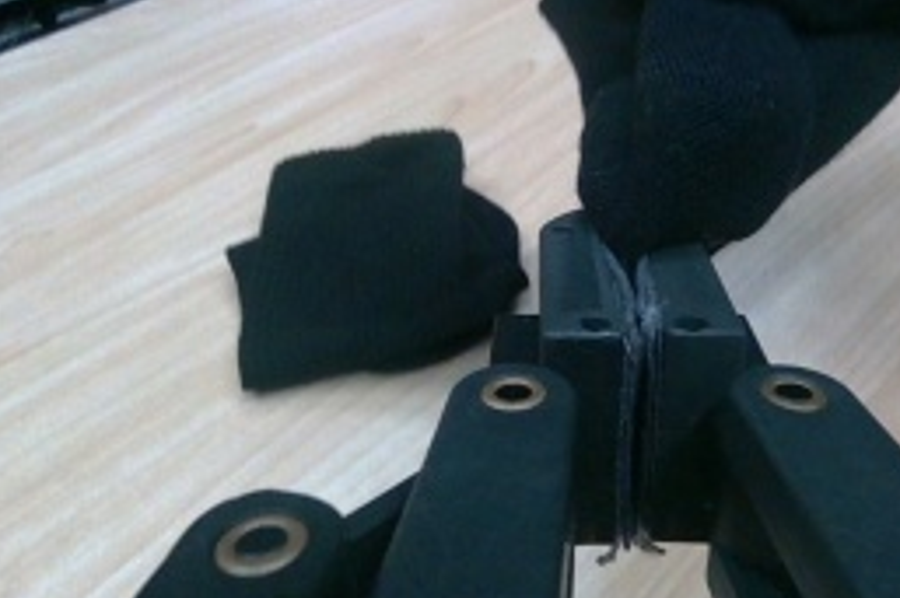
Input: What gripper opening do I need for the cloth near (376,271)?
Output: about 94 millimeters
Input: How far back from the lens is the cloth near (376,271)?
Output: about 235 millimeters
